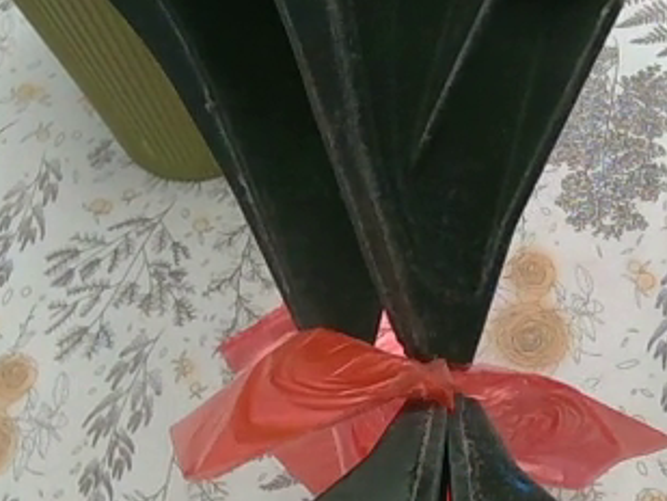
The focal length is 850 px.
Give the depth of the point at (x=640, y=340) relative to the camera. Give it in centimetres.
Roughly 46.7 centimetres
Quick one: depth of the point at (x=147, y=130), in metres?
Roughly 0.517 metres
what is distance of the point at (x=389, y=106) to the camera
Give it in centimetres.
Roughly 14.2 centimetres
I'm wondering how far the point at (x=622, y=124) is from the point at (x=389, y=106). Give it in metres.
Roughly 0.444 metres
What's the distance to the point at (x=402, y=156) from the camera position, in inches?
Roughly 5.6 inches
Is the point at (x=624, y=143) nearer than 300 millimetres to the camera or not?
No
